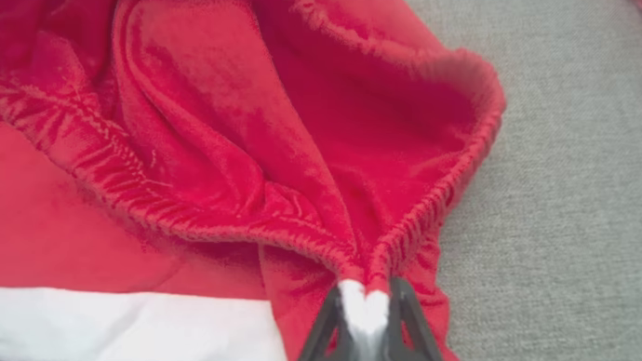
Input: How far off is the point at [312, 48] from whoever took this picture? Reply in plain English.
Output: 14.4 cm.
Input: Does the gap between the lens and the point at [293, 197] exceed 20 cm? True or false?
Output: False
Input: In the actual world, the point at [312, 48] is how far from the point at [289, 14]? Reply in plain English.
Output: Just about 1.1 cm.
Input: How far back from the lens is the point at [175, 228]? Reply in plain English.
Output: Somewhere near 13.3 cm.
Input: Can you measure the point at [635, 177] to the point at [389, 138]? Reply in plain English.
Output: Close to 7.6 cm.
